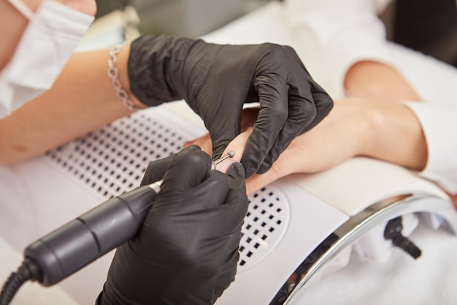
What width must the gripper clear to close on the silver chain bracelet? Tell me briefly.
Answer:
Around 0.7 cm, I'd say.
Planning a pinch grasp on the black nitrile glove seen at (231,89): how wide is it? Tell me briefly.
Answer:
It measures about 9.3 cm.
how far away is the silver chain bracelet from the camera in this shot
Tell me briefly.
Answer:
It's roughly 66.3 cm from the lens.
